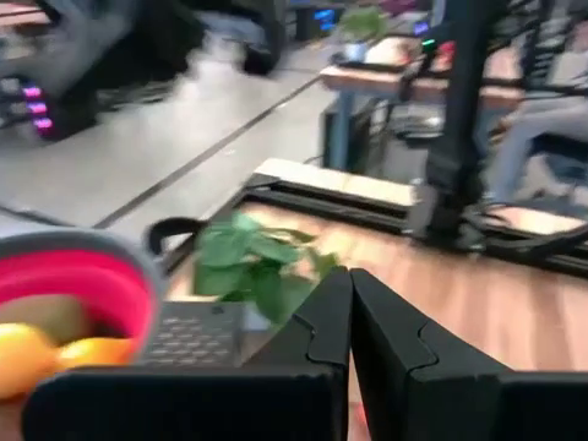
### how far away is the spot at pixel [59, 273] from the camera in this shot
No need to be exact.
0.31 metres

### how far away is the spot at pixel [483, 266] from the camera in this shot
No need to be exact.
0.61 metres

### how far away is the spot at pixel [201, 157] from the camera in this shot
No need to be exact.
2.91 metres

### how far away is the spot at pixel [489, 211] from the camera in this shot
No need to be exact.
0.70 metres

